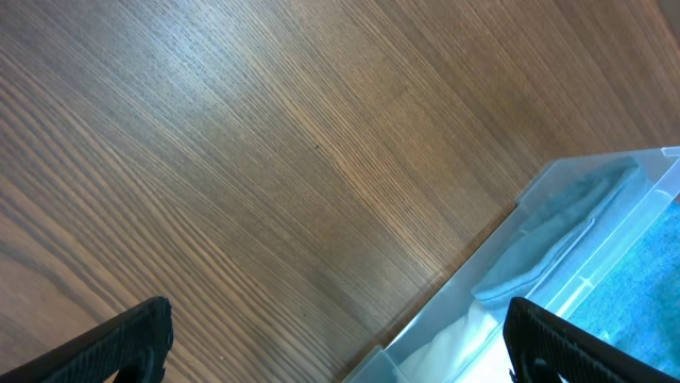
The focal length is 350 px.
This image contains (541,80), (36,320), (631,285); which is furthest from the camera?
(541,80)

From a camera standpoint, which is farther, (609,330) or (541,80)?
(541,80)

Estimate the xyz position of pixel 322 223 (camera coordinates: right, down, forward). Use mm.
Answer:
(-17, 29, 315)

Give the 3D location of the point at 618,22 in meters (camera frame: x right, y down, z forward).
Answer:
(0.297, -0.181, 0.365)

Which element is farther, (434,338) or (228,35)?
(434,338)

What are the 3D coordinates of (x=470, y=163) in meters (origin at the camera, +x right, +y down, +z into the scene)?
(0.128, -0.029, 0.342)

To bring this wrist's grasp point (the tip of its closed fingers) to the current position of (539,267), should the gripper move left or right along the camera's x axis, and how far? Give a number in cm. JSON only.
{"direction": "right", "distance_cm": 16.9}

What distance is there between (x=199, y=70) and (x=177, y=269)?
166 millimetres

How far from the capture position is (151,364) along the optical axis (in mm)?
86

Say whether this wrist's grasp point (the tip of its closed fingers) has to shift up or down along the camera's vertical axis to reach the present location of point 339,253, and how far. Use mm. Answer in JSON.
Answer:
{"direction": "down", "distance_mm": 23}

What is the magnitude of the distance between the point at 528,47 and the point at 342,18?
192 mm

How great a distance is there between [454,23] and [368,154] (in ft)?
0.488

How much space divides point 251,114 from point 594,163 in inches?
12.63

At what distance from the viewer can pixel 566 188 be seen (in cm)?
33.3

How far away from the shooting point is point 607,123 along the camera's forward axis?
0.375 m

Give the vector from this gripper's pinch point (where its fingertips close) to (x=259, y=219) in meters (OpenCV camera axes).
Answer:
(-0.070, -0.010, 0.207)

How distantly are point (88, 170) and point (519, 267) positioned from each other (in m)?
0.375

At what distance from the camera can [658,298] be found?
305mm

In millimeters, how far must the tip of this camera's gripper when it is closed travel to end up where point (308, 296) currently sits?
235

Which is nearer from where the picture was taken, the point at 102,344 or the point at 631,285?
the point at 102,344

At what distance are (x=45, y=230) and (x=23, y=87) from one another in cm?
10.8

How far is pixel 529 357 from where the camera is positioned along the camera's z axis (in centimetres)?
8.4

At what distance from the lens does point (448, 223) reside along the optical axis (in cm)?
34.4

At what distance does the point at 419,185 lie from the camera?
0.333m

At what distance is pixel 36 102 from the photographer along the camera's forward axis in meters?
0.256

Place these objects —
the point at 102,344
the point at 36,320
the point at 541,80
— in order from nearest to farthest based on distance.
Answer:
1. the point at 102,344
2. the point at 36,320
3. the point at 541,80

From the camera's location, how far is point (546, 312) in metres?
0.081
